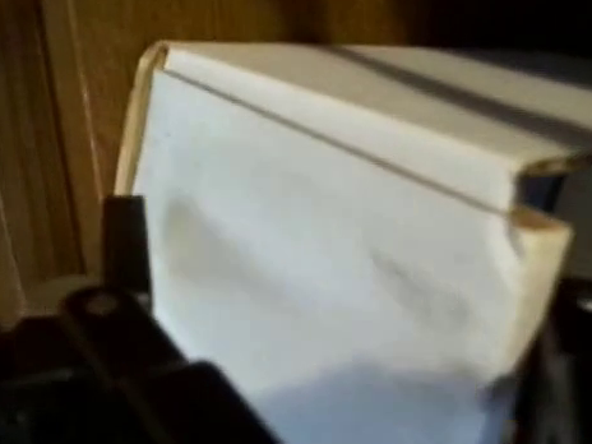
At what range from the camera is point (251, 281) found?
17.1 centimetres

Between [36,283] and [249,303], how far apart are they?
0.192ft

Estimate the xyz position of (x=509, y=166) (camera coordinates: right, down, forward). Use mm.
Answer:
(28, -8, 133)

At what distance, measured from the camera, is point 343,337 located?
0.512ft

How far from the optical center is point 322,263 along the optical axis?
0.157m

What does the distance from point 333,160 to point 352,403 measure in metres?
0.039

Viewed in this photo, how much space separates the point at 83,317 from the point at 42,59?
78 millimetres

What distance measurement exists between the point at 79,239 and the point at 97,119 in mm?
32

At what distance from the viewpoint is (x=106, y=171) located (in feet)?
0.624

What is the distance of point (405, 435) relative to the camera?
14.9cm

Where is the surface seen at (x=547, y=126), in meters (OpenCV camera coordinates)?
(0.040, -0.016, 0.162)

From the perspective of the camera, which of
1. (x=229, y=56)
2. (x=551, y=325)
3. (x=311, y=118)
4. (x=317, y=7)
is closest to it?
(x=551, y=325)

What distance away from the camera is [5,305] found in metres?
0.214

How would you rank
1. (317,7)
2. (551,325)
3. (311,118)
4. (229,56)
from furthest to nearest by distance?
(317,7) > (229,56) > (311,118) > (551,325)

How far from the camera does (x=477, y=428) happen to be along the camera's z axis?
139 millimetres

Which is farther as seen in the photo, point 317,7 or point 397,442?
point 317,7

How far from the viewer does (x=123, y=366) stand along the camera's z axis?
0.110 m

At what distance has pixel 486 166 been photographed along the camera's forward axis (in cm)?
13.5

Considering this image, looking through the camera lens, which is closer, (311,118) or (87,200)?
(311,118)

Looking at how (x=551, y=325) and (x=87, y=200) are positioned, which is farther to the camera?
(x=87, y=200)

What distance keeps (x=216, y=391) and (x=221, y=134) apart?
0.260 ft

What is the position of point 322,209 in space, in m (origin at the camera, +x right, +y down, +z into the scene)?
(0.004, -0.002, 0.156)

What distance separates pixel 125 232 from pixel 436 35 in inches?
4.79
